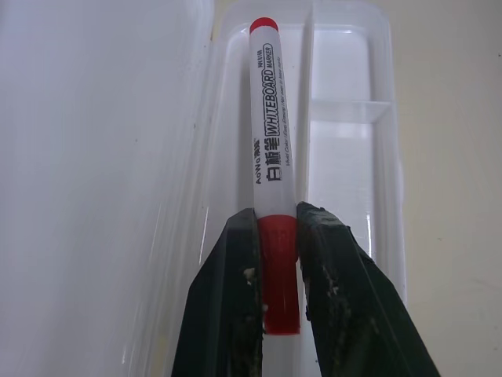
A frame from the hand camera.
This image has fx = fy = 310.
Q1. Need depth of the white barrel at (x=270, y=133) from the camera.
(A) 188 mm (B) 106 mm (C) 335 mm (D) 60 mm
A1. B

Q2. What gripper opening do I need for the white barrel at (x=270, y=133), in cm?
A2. 1.3 cm

